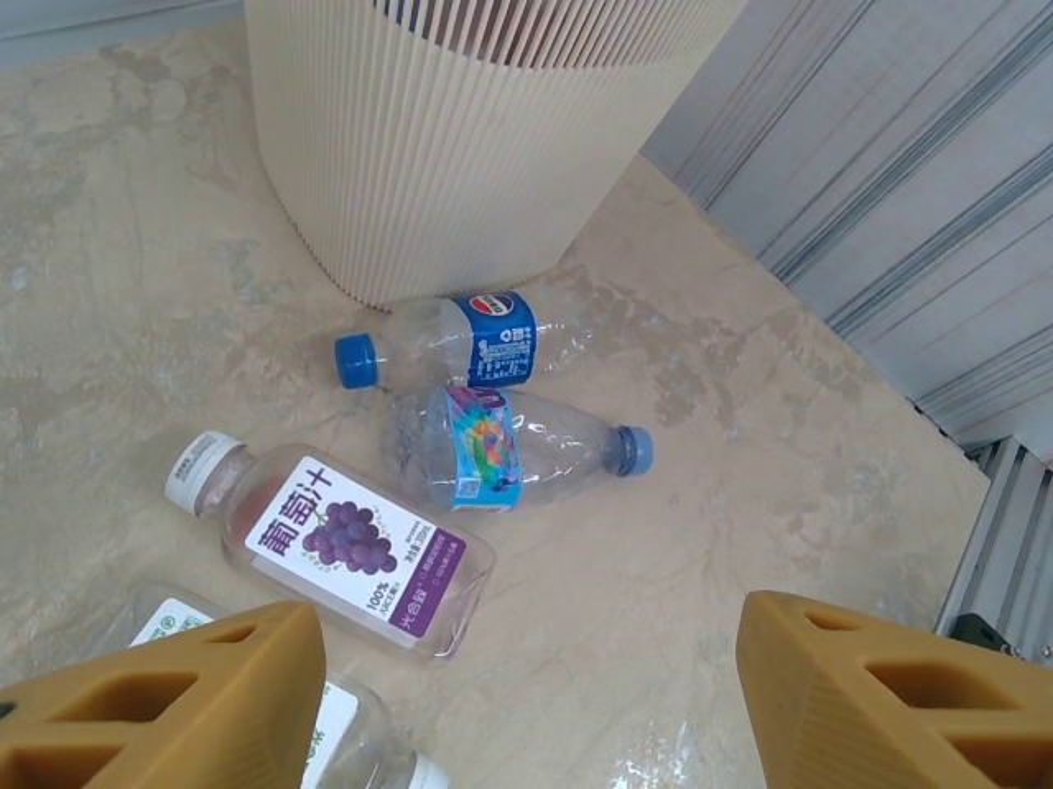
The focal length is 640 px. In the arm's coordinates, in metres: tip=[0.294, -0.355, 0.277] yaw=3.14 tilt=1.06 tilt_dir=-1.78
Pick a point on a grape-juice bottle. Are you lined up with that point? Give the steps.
Grape-juice bottle: pixel (301, 521)
Spot straight below the gripper: (347, 735)
Error right in the image ≈ -0.033 m
Error up in the image ≈ 0.088 m
Image right, in the arm's axes = (cos(yaw), sin(yaw)) = (cos(3.14), sin(3.14)) = (-1.000, 0.002)
Image up, in the arm's axes = (-sin(yaw), cos(yaw)) = (-0.002, -1.000)
Move = error right × image right + error up × image up = -0.033 × (-1.000, 0.002) + 0.088 × (-0.002, -1.000) = (0.033, -0.088) m
Goal = tip + move = (0.294, -0.355) + (0.033, -0.088) = (0.327, -0.443) m
Length of the move = √(0.033² + (-0.088)²) = 0.094 m
Lined up (within 0.02 m)? 0.094 ≥ 0.02, so no
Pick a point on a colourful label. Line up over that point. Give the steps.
Colourful label: pixel (481, 411)
Spot straight below the gripper: (347, 735)
Error right in the image ≈ 0.048 m
Error up in the image ≈ 0.158 m
Image right, in the arm's axes = (cos(yaw), sin(yaw)) = (cos(3.14), sin(3.14)) = (-1.000, 0.002)
Image up, in the arm's axes = (-sin(yaw), cos(yaw)) = (-0.002, -1.000)
Move = error right × image right + error up × image up = 0.048 × (-1.000, 0.002) + 0.158 × (-0.002, -1.000) = (-0.048, -0.158) m
Goal = tip + move = (0.294, -0.355) + (-0.048, -0.158) = (0.246, -0.513) m
Length of the move = √((-0.048)² + (-0.158)²) = 0.165 m
Lined up already (within 0.02 m)? 0.165 ≥ 0.02, so no
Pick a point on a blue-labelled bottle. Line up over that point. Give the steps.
Blue-labelled bottle: pixel (502, 337)
Spot straight below the gripper: (347, 735)
Error right in the image ≈ 0.058 m
Error up in the image ≈ 0.207 m
Image right, in the arm's axes = (cos(yaw), sin(yaw)) = (cos(3.14), sin(3.14)) = (-1.000, 0.002)
Image up, in the arm's axes = (-sin(yaw), cos(yaw)) = (-0.002, -1.000)
Move = error right × image right + error up × image up = 0.058 × (-1.000, 0.002) + 0.207 × (-0.002, -1.000) = (-0.058, -0.207) m
Goal = tip + move = (0.294, -0.355) + (-0.058, -0.207) = (0.236, -0.562) m
Length of the move = √((-0.058)² + (-0.207)²) = 0.215 m
Lined up already (within 0.02 m)? 0.215 ≥ 0.02, so no
